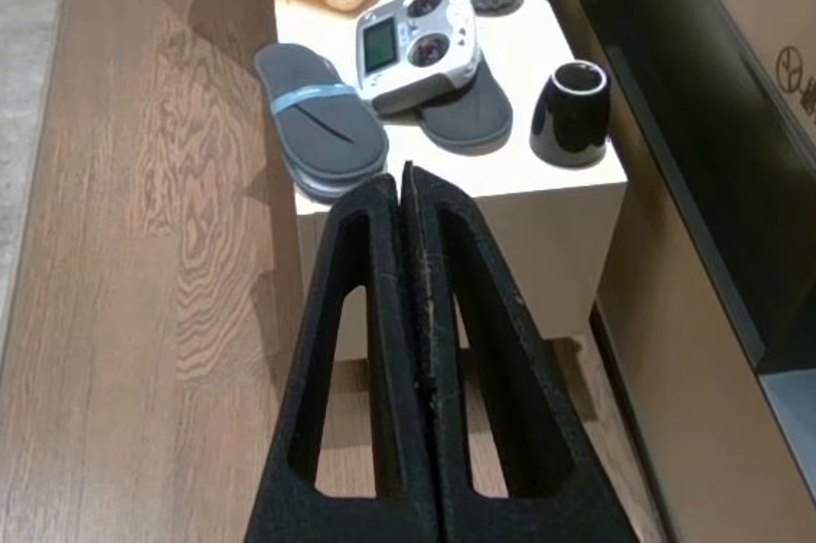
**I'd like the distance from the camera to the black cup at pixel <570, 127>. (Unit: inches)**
42.1

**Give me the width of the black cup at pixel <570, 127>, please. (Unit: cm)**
8.6

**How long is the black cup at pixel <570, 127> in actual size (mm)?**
123

